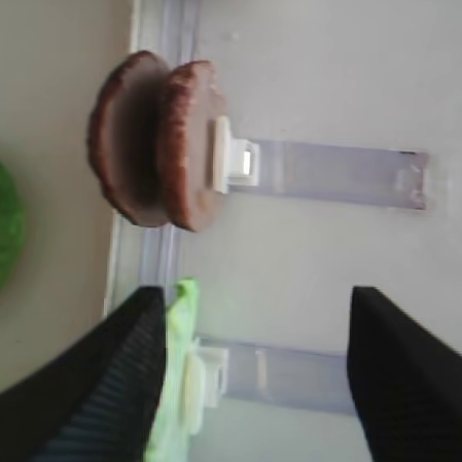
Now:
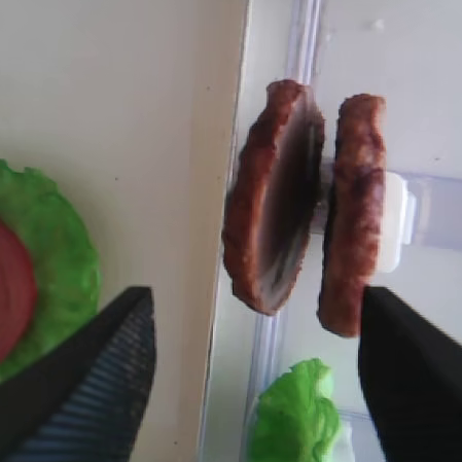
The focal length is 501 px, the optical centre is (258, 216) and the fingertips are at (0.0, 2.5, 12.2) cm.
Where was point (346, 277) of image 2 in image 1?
[167, 161]
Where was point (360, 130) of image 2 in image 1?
[179, 69]
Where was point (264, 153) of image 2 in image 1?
[112, 83]
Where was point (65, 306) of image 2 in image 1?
out of view
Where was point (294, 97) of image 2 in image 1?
[142, 55]
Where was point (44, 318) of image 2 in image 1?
out of view
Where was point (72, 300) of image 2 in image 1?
[1, 245]
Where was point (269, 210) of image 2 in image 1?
[118, 124]
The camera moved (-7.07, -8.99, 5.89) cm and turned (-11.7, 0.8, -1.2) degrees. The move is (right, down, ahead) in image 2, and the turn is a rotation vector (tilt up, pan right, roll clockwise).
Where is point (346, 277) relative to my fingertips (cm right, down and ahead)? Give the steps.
Same point in image 1: (167, 161)
Lens distortion: small
With the camera's turn undone = (167, 161) rotated by (11.7, -0.8, 1.2) degrees = (158, 51)
Parallax in y = 51 - 277 = -226 px
Pixels from centre = 51 - 216 = -165 px
Depth = (focal length * move down - pixels from centre * move ahead) / parallax = (501 * (-8.99) - (-165) * 5.89) / (-226) = (-4503.99 - (-971.85)) / (-226) = -3532.14 / (-226) = 15.6 cm
Right of the camera = (x - centre x) * depth / focal length = (346 - 258) * 15.6 / 501 = 2.7 cm
Down from the camera = (y - centre y) * depth / focal length = (277 - 216) * 15.6 / 501 = 1.9 cm
From the fingertips = (right, down, depth) - fingertips = (2.7, 1.9, 15.6) - (0.0, 2.5, 12.2) = (2.7, -0.6, 3.4) cm
Would closing now pinch that exact spot? no
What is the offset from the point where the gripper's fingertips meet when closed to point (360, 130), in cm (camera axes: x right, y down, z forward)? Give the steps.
Same point in image 1: (179, 69)
Lens distortion: small
With the camera's turn undone = (179, 69) rotated by (11.7, -0.8, 1.2) degrees = (169, -53)
Parallax in x = 169 - 360 = -191 px
Pixels from centre = 169 - 258 = -89 px
Depth = (focal length * move right - pixels from centre * move ahead) / parallax = (501 * (-7.07) - (-89) * 5.89) / (-191) = (-3542.07 - (-524.21)) / (-191) = -3017.86 / (-191) = 15.8 cm
Right of the camera = (x - centre x) * depth / focal length = (360 - 258) * 15.8 / 501 = 3.2 cm
Down from the camera = (y - centre y) * depth / focal length = (130 - 216) * 15.8 / 501 = -2.7 cm
From the fingertips = (right, down, depth) - fingertips = (3.2, -2.7, 15.8) - (0.0, 2.5, 12.2) = (3.2, -5.2, 3.6) cm
Would closing now pinch that exact spot? no
